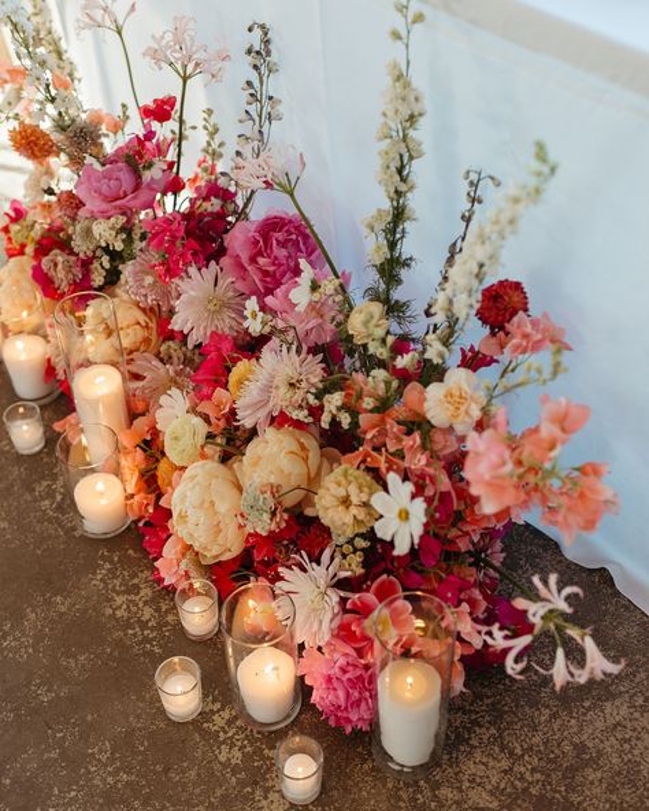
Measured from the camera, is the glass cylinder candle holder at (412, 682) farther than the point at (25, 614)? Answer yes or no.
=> no
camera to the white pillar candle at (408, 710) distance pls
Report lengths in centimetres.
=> approx. 164 cm
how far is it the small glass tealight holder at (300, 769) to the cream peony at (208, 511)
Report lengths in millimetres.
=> approx. 331 mm
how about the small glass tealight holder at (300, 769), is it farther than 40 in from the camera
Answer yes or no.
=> yes
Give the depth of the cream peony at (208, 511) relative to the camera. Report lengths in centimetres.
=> approx. 180 cm
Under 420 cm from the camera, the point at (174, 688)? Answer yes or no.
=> yes
